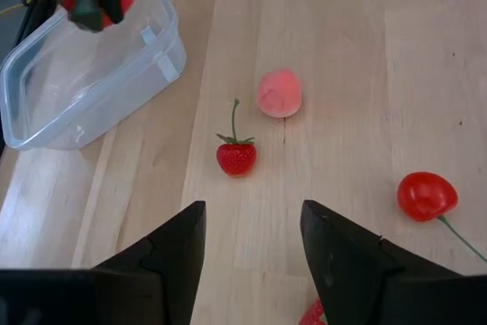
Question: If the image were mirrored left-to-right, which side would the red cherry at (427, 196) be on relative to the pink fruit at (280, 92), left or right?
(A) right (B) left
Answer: B

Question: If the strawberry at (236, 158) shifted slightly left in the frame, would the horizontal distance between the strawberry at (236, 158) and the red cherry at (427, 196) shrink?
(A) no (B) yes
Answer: A

